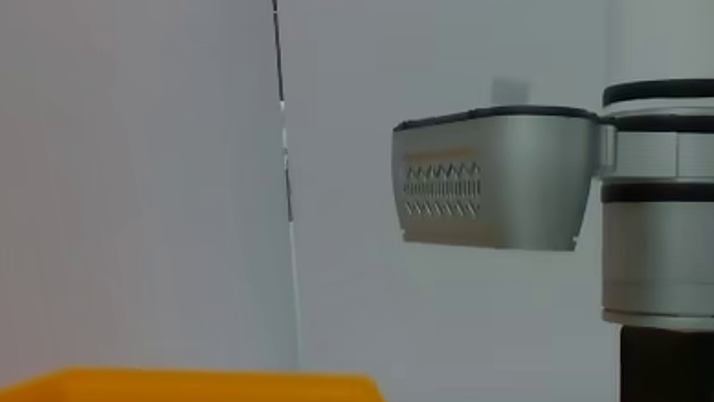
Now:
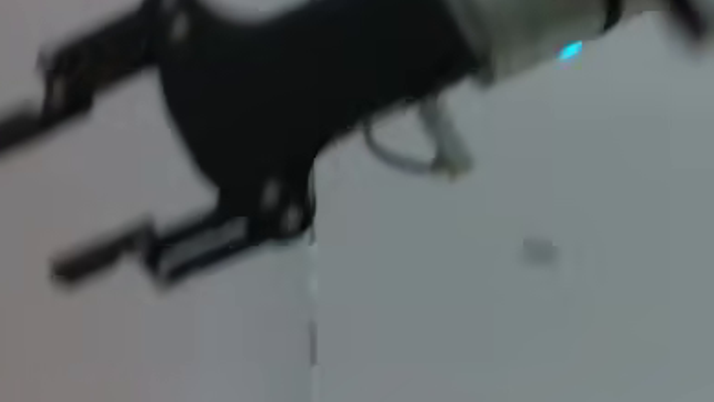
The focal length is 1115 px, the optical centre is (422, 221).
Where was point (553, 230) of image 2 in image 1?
[522, 64]
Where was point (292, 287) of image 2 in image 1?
[263, 134]
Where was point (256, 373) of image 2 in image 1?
[233, 221]
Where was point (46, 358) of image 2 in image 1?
[21, 213]
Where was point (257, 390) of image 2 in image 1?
[236, 237]
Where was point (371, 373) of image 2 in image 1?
[348, 216]
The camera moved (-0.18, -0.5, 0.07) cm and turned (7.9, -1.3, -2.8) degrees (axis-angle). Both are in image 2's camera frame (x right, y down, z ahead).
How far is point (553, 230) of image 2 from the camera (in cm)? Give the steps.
In image 1: (522, 64)
Lens distortion: small
Without the rotation = (522, 64) rotated by (-7.9, 1.3, 2.8) degrees = (550, 224)
Shift in y = 224 − 230 = -6 px, too small to triangulate
Depth by eye ≈ 84.7 cm
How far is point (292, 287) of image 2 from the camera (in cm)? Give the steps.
In image 1: (263, 134)
Lens distortion: small
Without the rotation = (263, 134) rotated by (-7.9, 1.3, 2.8) degrees = (290, 281)
Shift in y = 281 − 287 = -6 px, too small to triangulate
Depth by eye ≈ 88.5 cm
